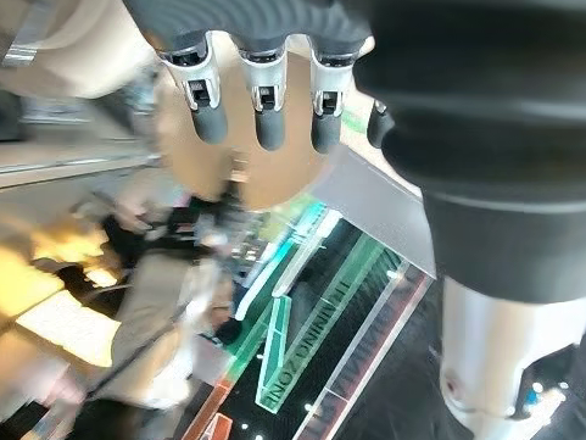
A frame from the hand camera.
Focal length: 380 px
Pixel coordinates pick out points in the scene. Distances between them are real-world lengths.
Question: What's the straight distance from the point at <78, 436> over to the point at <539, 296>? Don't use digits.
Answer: thirteen inches

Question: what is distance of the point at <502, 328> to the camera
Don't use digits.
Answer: three inches

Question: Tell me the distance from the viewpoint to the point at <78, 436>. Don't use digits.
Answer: eleven inches

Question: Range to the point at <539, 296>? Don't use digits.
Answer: three inches

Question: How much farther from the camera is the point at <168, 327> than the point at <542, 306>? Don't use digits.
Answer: ten inches

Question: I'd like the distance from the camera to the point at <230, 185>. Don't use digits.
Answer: sixteen inches

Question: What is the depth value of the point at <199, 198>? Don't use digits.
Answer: sixteen inches

